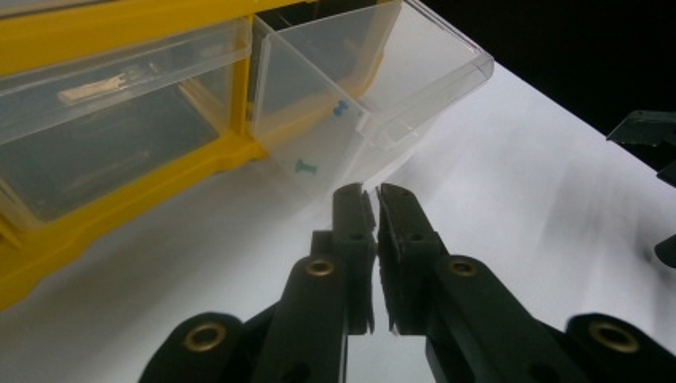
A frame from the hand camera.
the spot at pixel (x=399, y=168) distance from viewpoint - 0.284 m.
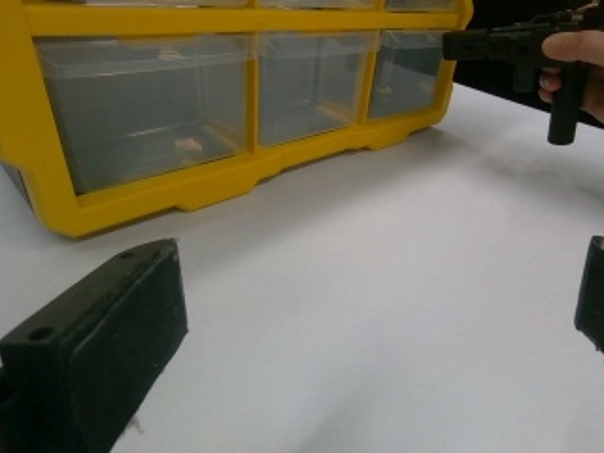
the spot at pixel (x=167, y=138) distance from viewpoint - 0.262 m.
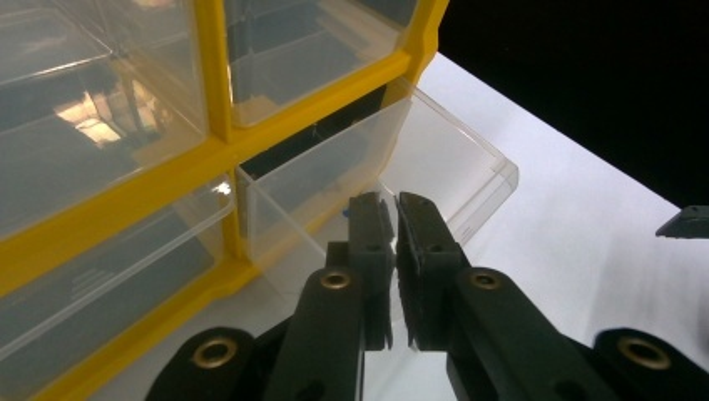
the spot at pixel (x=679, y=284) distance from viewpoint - 0.313 m.
